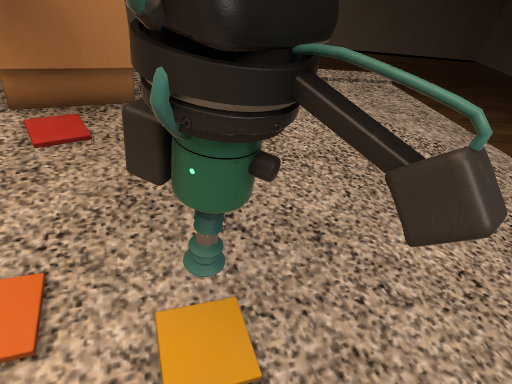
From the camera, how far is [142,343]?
10.13 inches

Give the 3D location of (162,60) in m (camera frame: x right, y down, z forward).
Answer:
(-0.028, -0.040, 0.100)

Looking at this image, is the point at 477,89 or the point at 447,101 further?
the point at 477,89

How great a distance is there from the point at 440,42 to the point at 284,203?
274.86 inches

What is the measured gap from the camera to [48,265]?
0.975ft

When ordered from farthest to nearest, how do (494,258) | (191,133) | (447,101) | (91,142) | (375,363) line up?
(91,142) > (494,258) > (375,363) > (191,133) > (447,101)

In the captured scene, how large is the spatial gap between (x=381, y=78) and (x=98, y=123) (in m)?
0.756

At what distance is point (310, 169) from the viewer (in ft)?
1.647

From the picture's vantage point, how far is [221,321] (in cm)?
27.4

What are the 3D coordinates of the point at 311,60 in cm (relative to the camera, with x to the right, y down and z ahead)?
(1.9, -4.5, 11.5)

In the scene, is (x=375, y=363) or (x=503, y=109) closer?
(x=375, y=363)

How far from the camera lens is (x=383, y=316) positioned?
31.5 cm

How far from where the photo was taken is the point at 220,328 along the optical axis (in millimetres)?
269

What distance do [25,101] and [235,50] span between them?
1.737 feet

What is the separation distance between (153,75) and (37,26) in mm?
483

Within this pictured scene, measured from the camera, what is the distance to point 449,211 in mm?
88

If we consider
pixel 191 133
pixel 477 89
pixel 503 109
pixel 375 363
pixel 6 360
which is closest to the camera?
pixel 191 133

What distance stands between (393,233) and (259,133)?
1.148 feet

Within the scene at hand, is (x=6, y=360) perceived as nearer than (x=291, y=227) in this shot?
Yes

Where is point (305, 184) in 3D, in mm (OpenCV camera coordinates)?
(69, -11, 468)

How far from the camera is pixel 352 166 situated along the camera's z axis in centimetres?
53.1

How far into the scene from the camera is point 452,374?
0.280 m

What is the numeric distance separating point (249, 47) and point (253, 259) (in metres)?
0.271
